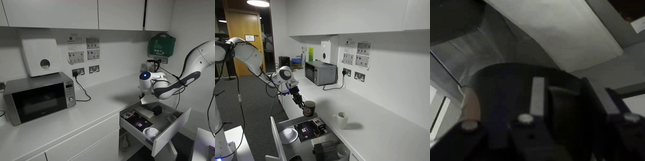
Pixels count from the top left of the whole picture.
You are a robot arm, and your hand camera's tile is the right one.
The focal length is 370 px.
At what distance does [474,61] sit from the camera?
495 millimetres

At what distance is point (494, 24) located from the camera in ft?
1.58

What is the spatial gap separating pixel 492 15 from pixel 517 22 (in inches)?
1.36

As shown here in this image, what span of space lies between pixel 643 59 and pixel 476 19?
21.7 centimetres

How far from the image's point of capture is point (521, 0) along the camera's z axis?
44.7 cm

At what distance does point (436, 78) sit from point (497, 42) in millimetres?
149

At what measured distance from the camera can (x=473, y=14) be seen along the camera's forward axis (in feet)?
1.43

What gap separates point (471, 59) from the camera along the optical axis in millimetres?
490

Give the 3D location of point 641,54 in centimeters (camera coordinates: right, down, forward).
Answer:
(13.2, -3.4, 48.9)

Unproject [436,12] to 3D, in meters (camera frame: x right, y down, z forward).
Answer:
(-0.122, -0.082, 0.425)

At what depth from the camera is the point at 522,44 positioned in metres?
0.55

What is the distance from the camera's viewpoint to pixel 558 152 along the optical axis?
10.6 cm

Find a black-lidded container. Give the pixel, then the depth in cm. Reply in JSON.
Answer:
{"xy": [448, 8], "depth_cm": 41.9}

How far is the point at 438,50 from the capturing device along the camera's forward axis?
476 millimetres

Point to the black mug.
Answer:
(508,90)
